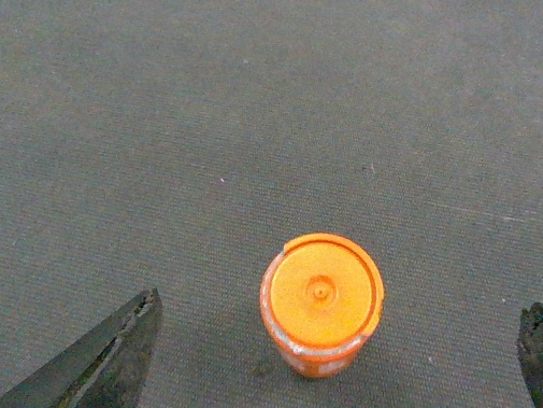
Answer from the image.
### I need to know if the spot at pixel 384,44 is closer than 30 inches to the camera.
yes

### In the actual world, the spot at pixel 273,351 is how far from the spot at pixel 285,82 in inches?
around 7.5 inches

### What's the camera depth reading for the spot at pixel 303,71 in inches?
around 12.6 inches

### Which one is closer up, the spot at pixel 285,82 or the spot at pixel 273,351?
the spot at pixel 273,351

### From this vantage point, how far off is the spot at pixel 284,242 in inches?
around 9.9 inches

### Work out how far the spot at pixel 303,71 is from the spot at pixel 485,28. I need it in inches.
around 6.1 inches

